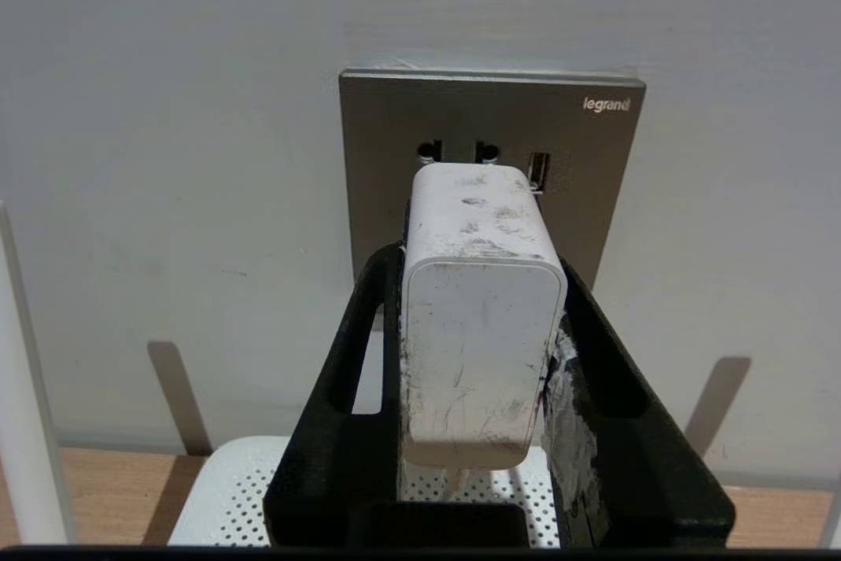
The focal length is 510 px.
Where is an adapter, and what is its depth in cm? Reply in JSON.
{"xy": [477, 326], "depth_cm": 9.7}
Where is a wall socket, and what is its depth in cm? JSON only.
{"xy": [381, 152], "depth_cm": 15.1}
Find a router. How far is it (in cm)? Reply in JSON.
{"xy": [225, 497], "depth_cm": 20.0}
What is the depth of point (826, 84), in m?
0.144
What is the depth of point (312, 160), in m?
0.163
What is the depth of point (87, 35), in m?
0.145
